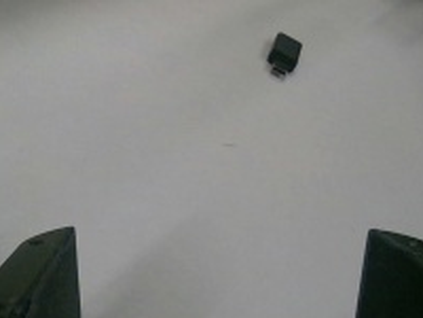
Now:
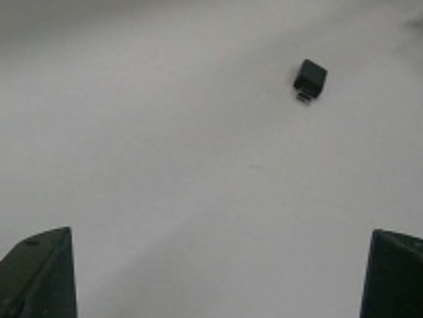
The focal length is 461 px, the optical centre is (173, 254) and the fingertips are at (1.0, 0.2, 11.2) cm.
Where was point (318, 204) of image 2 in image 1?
[298, 184]
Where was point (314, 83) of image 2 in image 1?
[288, 57]
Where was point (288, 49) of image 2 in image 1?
[262, 22]
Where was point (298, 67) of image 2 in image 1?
[271, 40]
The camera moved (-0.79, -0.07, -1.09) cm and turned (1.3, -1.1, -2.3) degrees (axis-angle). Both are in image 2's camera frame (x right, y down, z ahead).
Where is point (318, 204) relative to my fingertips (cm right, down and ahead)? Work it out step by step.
Same point in image 1: (298, 184)
Lens distortion: small
With the camera's turn undone = (298, 184) rotated by (-1.3, 1.1, 2.3) degrees = (310, 200)
Parallax in x = 310 − 318 = -8 px, too small to triangulate
Estimated depth ≈ 20.2 cm
Right of the camera = (x − centre x) × depth / focal length = (318 − 173) × 20.2 / 461 = 6.4 cm
Down from the camera = (y − centre y) × depth / focal length = (204 − 254) × 20.2 / 461 = -2.2 cm
From the fingertips = (right, down, depth) − fingertips = (6.4, -2.2, 20.2) − (1.0, 0.2, 11.2) = (5.4, -2.4, 9.0) cm
Between the fingers? no
